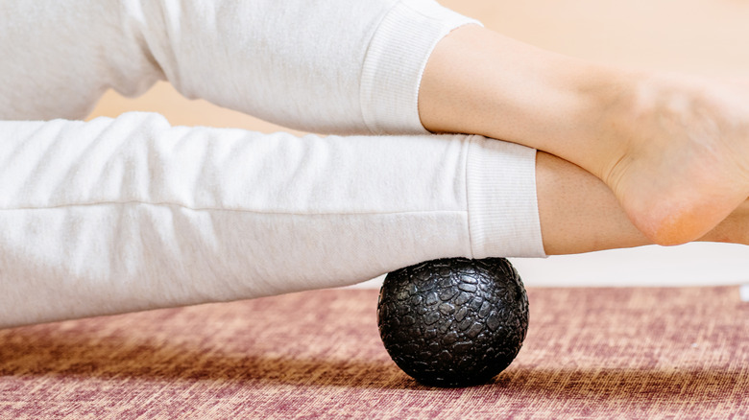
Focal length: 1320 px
Q1. If I'm looking through this camera, how far away is the textured rubber ball at (454,319)?
A1. ~91.9 centimetres

Q2. Estimate the distance from the camera to the spot at (164,224).
A2. ~93.4 centimetres

Q3. Check whether the distance from the camera to the spot at (61,35) exceeds 200 centimetres. Write 1 for yes and 0 for no.
A3. 0

Q4. Tell me the distance from the camera to the spot at (147,43).
A4. ~99.7 centimetres

